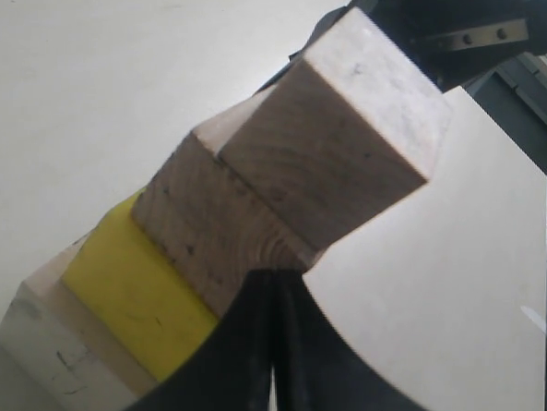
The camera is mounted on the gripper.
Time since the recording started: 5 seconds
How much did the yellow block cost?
The photo doesn't show what the yellow block cost, so I can't tell.
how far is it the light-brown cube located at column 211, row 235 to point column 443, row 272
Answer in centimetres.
Approximately 41.4 cm.
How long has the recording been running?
The recording has been running for 5 seconds.
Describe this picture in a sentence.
A close, tilted view shows a row of wooden-looking blocks, one of them yellow, against a pale surface, with dark gripper parts at the edges.
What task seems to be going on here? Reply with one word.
Stacking
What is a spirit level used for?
A spirit level is used to check whether a surface is perfectly horizontal or vertical.
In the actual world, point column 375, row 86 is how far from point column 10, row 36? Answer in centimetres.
Somewhere around 31.8 cm.
